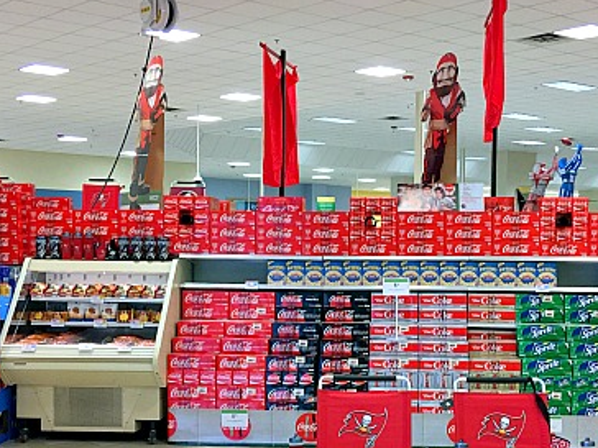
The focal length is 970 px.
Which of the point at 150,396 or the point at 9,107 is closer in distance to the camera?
the point at 150,396

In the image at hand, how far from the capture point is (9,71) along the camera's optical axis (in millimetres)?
14330

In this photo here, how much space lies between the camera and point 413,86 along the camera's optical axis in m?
15.1

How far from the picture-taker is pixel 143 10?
968cm

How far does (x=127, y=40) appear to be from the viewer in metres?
12.1

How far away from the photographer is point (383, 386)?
8306 mm

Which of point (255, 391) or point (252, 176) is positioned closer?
point (255, 391)

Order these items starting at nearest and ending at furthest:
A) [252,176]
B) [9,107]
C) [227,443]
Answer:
1. [227,443]
2. [9,107]
3. [252,176]

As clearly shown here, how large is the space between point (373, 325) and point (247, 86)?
310 inches

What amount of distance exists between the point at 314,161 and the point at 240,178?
633 cm

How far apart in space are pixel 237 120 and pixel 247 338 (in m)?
11.8

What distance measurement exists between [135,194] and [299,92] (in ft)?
22.3

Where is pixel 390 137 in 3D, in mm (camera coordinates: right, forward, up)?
(2113, 22563, 1998)

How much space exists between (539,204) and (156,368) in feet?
12.0

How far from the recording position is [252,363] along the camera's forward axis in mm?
8396

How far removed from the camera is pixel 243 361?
8.40 metres

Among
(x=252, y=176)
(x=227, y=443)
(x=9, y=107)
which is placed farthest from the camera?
(x=252, y=176)

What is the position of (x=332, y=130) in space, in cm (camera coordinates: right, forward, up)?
(74, 2135, 202)

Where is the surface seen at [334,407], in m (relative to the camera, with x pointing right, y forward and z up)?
(0.20, 5.47, -1.05)

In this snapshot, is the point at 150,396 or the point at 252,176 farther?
the point at 252,176

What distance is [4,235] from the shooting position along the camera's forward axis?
10217 millimetres

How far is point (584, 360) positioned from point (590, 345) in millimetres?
139

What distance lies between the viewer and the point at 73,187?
2781 cm
